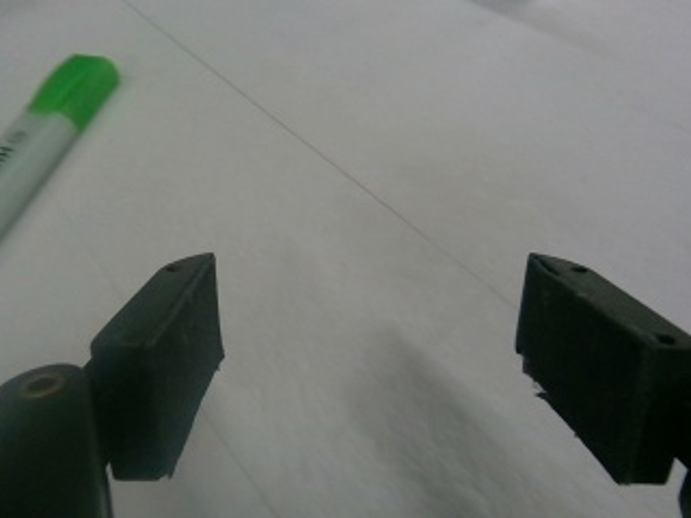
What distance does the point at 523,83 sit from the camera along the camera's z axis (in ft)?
0.70

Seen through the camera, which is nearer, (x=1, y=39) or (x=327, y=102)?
(x=327, y=102)

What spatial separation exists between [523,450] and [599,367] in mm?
68

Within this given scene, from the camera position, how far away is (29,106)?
196mm

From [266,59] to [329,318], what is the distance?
143mm

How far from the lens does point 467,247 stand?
0.551 ft

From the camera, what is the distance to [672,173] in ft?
0.60

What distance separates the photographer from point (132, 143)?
20.2cm

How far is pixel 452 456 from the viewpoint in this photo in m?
0.13

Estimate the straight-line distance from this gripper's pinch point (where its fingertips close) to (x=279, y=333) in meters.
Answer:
0.05

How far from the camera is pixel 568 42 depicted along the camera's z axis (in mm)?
226

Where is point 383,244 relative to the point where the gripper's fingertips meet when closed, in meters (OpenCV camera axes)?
(0.009, -0.011, 0.057)

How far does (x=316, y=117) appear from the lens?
20.5cm

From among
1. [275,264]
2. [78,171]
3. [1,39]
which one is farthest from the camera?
[1,39]

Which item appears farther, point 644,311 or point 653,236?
point 653,236

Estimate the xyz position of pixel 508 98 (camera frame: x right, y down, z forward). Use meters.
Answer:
(0.071, -0.070, 0.207)

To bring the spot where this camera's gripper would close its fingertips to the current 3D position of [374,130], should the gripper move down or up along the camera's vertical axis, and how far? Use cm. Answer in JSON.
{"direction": "up", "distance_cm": 6.1}

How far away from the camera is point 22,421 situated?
55 mm

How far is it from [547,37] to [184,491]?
24.4 cm

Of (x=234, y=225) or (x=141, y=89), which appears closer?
(x=234, y=225)

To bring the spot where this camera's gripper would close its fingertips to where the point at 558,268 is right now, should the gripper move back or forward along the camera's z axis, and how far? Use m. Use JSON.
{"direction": "back", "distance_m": 0.022}

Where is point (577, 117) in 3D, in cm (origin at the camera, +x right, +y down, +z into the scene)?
(9.7, -5.9, 20.0)

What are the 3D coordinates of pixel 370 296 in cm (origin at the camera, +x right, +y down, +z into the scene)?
(0.8, 1.3, 15.9)

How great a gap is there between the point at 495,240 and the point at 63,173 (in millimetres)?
178

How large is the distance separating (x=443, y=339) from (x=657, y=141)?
0.12m

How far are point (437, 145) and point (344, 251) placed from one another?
0.06 metres

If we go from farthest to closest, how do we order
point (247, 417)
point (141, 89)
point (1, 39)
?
point (1, 39), point (141, 89), point (247, 417)
